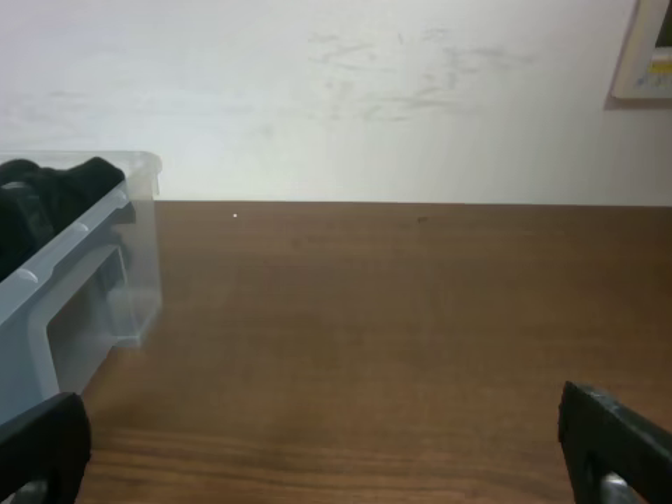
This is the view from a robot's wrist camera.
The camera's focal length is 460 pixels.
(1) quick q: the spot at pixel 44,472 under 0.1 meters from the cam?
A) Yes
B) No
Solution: A
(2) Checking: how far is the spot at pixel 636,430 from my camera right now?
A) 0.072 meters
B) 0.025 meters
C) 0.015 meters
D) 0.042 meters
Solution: A
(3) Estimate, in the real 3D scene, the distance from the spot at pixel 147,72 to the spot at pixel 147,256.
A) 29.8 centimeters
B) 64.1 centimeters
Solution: A
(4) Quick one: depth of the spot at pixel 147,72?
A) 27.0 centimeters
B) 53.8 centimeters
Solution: B
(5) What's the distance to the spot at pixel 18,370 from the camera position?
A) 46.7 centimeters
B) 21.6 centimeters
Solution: B
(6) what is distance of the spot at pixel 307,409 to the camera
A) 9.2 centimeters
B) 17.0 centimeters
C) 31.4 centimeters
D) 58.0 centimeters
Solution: C
